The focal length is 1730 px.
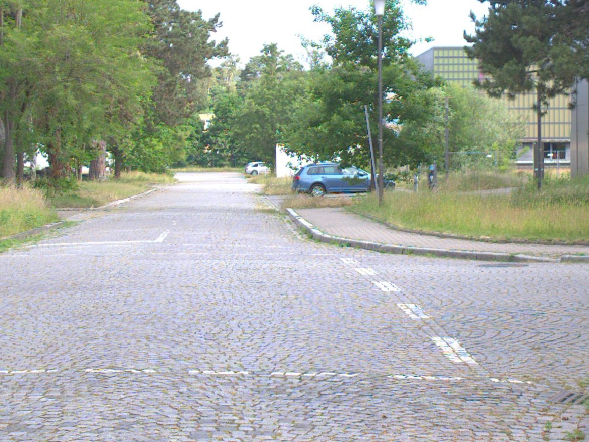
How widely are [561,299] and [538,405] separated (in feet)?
23.9

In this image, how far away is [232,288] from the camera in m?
19.7

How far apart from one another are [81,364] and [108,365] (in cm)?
19

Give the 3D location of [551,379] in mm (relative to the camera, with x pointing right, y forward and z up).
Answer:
(1853, 12530, -1131)

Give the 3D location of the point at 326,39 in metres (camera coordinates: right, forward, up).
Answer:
(1.05, 55.78, 5.83)

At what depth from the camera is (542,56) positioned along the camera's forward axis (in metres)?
41.6

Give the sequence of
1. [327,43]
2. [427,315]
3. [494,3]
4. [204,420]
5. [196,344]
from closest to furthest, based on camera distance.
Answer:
[204,420], [196,344], [427,315], [494,3], [327,43]

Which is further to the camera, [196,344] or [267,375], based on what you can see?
[196,344]

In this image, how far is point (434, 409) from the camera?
35.6 feet

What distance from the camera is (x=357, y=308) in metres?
17.2

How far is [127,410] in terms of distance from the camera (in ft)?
34.4

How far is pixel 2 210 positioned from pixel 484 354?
914 inches

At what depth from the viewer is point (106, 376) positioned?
468 inches

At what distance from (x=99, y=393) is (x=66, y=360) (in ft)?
5.48

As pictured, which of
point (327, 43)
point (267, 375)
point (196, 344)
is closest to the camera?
point (267, 375)

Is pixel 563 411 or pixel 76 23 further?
pixel 76 23

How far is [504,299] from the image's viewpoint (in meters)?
18.3

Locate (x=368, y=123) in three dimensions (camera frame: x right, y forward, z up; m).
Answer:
(2.25, 52.37, 2.92)

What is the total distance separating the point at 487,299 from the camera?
18378 mm

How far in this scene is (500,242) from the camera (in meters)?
30.9

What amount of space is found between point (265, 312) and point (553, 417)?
618cm

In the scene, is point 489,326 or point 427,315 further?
point 427,315

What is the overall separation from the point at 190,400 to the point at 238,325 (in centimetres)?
444
